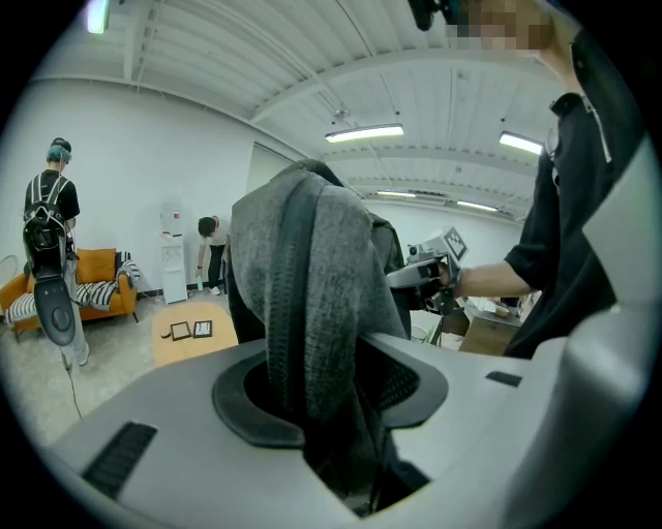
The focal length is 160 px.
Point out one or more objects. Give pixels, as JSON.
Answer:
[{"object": "backpack", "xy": [309, 269]}]

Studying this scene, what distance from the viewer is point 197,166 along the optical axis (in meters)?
1.468

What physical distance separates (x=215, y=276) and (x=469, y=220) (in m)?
6.421

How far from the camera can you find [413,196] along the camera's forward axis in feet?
13.748

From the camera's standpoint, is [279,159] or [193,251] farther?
[279,159]

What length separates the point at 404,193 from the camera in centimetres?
414.6

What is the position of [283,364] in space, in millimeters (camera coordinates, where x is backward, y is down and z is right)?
(-68, 51, -23)

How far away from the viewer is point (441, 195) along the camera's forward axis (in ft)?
12.659

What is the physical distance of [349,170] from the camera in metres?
3.886

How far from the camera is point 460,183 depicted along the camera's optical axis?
2.922 metres

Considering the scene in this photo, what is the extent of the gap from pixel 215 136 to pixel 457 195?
5519mm

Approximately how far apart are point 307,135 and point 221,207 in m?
1.972

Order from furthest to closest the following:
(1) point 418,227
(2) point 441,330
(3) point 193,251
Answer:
(1) point 418,227
(3) point 193,251
(2) point 441,330

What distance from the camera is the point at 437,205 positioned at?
169.08 inches

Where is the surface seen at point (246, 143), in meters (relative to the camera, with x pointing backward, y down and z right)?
(-1.929, -1.880, -1.317)

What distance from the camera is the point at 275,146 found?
7.847 feet

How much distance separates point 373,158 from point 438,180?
193.3 cm

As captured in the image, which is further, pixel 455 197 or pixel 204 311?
pixel 455 197
